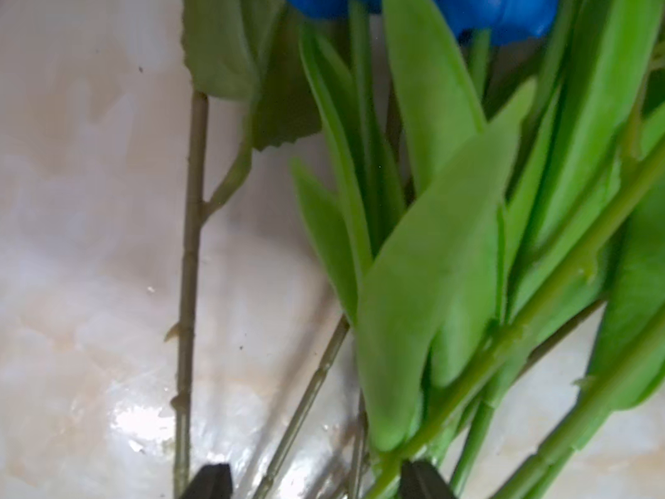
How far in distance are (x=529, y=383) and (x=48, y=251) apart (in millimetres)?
169

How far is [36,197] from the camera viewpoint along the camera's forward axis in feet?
0.404

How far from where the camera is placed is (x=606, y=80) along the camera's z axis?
96 millimetres

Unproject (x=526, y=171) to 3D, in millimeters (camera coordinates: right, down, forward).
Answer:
(46, -18, 104)

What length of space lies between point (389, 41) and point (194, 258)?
84 mm

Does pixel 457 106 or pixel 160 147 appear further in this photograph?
pixel 160 147

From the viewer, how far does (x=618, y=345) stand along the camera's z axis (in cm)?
13.0

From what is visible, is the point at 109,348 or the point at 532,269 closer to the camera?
the point at 532,269

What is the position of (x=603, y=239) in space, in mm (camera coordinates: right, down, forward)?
(69, -3, 111)

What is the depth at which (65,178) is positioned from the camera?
124 mm

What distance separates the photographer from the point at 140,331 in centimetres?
13.4

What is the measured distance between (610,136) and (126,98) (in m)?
0.129

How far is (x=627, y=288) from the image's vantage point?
12.7cm

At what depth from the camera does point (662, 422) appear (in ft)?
0.561

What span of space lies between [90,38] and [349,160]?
8.5cm

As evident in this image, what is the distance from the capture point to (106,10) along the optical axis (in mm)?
118

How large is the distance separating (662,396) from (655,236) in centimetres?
8.2

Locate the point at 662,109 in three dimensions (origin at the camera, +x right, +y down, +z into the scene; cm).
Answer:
(7.9, -3.2, 10.5)

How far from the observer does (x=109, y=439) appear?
0.136 metres

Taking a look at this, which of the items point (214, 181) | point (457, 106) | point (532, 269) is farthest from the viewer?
point (214, 181)

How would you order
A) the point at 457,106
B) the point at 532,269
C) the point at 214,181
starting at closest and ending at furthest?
the point at 457,106 → the point at 532,269 → the point at 214,181

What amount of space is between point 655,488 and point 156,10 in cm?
24.2
